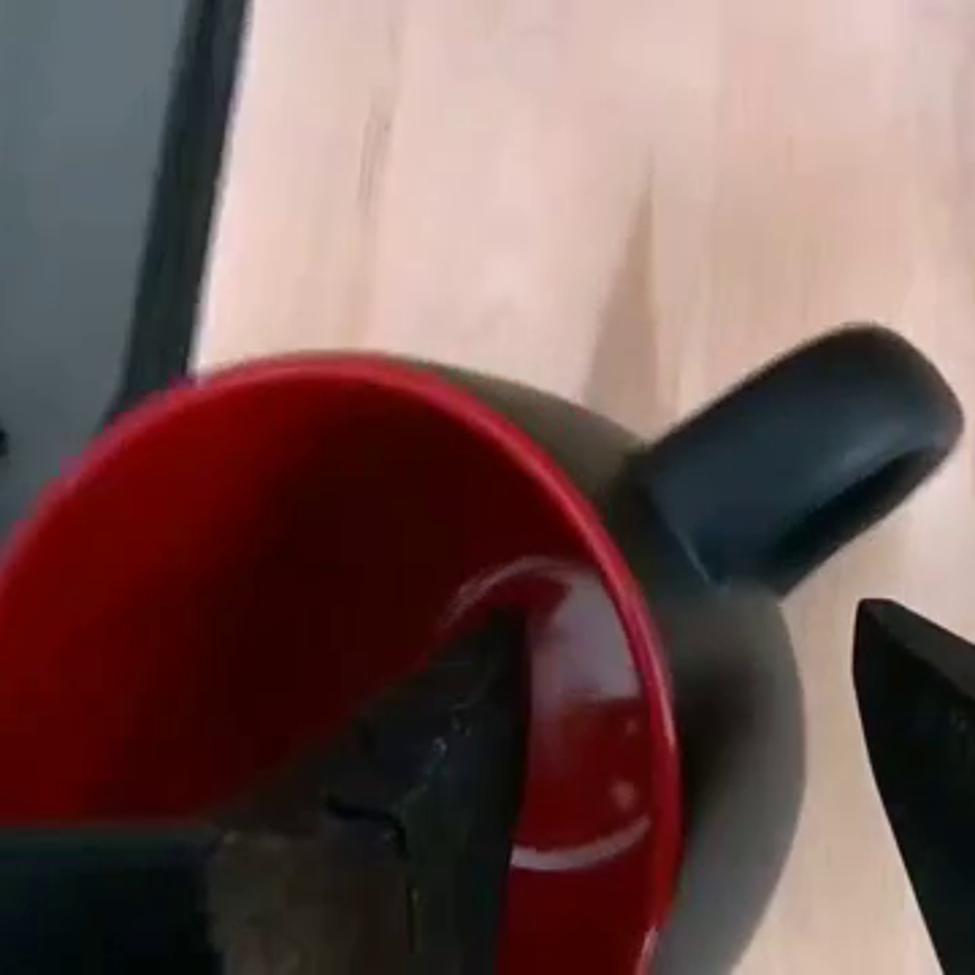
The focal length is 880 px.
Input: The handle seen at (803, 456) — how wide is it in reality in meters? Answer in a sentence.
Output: The estimated width of the handle seen at (803, 456) is 0.023 m.
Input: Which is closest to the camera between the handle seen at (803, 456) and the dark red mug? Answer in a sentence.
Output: Looking at the handle seen at (803, 456) and the dark red mug, the camera sits closer to the handle.
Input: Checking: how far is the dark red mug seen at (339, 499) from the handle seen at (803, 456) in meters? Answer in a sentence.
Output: As the crow flies, the dark red mug seen at (339, 499) to the handle seen at (803, 456) is 0.073 m.
